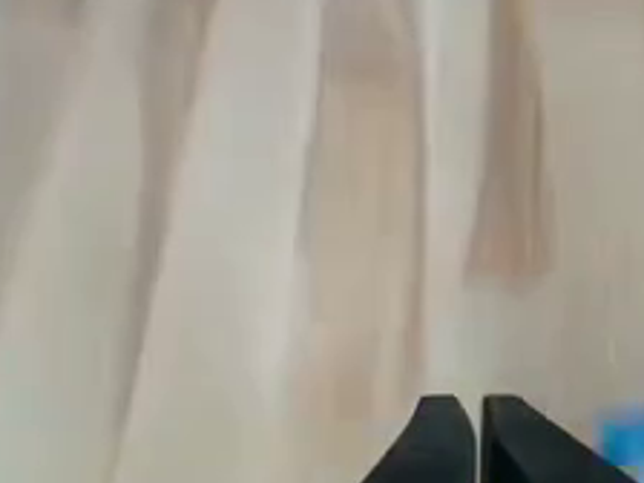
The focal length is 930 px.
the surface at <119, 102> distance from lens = 359 mm.
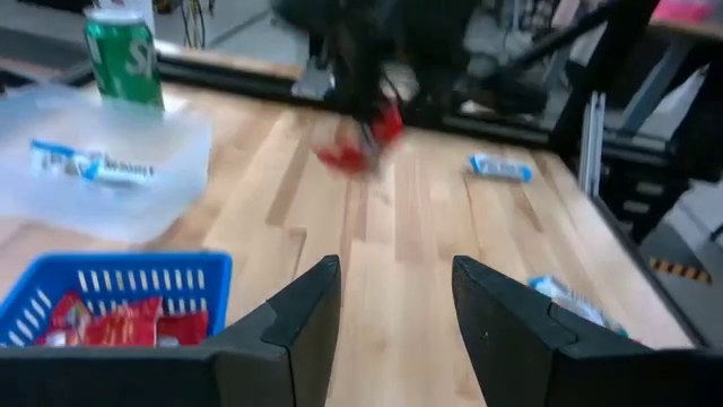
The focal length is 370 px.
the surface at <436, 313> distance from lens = 306 mm.
